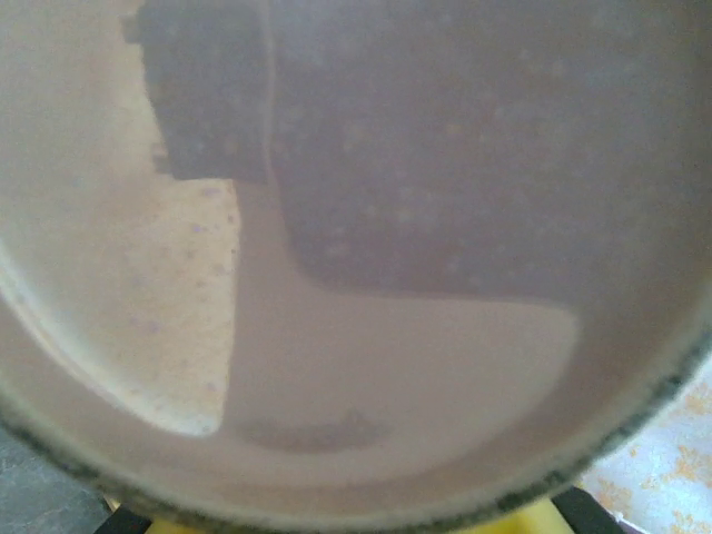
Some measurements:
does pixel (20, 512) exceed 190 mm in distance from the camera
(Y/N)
Y

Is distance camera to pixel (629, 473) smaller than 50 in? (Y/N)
Y

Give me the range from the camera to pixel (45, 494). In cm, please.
39 cm

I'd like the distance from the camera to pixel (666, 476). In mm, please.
559 mm

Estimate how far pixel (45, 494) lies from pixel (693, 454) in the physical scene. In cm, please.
73 cm

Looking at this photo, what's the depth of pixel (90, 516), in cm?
40 cm

